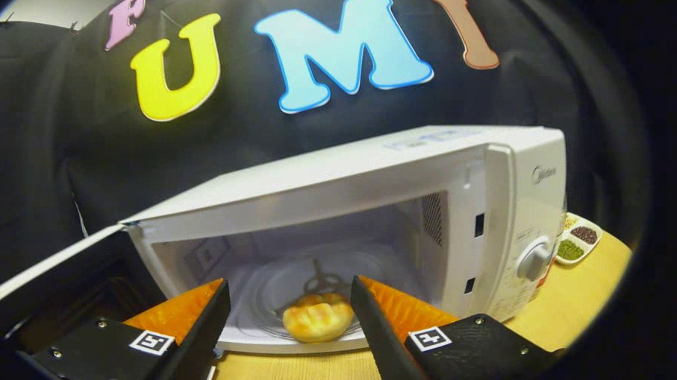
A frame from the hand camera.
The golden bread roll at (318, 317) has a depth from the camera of 20.5 cm.
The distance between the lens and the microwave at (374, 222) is 41.9 cm.
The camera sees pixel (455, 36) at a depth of 42.3 cm.
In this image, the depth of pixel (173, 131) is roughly 48.6 cm.
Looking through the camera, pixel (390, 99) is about 47.3 cm away.
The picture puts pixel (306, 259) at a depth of 39.3 cm.
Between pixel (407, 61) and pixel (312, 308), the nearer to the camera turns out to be pixel (312, 308).
